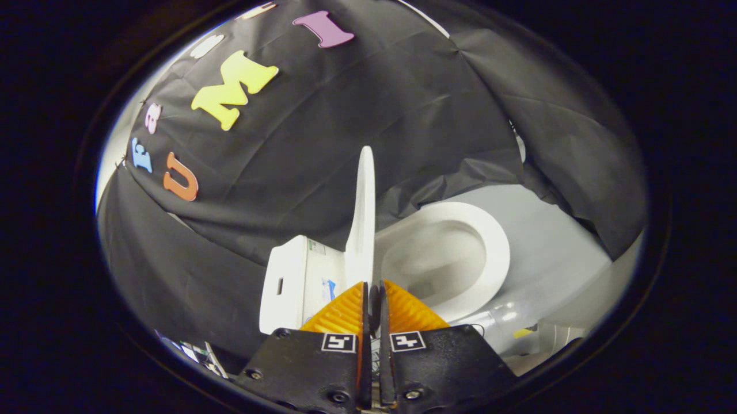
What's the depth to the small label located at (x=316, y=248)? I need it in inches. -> 21.5in
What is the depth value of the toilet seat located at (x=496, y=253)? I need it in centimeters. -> 32.4cm
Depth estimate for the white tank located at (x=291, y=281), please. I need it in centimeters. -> 41.3cm
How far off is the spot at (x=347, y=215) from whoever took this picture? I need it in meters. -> 1.128m
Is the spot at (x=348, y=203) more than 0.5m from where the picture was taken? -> yes
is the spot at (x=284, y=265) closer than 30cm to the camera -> no
